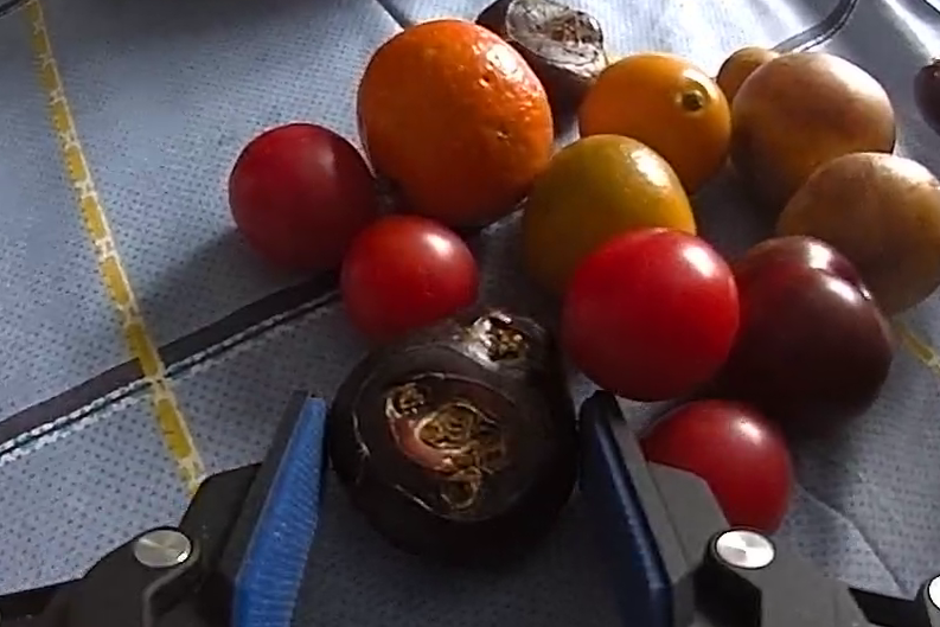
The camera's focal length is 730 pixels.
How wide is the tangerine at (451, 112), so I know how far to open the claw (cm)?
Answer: I'd say 3.9 cm.
